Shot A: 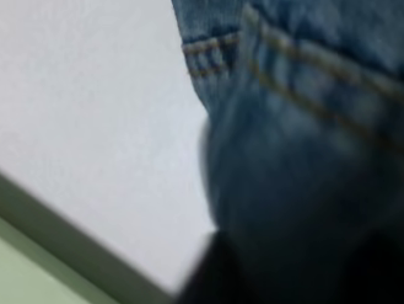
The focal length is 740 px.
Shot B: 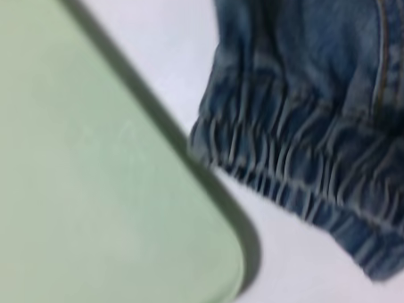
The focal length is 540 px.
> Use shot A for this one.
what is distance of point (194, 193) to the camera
227 mm
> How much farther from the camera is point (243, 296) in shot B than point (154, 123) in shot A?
91 mm
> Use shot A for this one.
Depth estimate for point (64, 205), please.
247 mm
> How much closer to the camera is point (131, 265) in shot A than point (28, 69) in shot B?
88 mm
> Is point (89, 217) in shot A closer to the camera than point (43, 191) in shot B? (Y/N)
Y
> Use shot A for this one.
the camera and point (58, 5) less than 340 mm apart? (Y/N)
Y
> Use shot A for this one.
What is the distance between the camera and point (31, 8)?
232 mm
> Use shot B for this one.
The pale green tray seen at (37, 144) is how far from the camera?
337 mm
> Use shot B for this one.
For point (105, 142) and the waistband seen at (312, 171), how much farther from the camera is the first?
74 mm
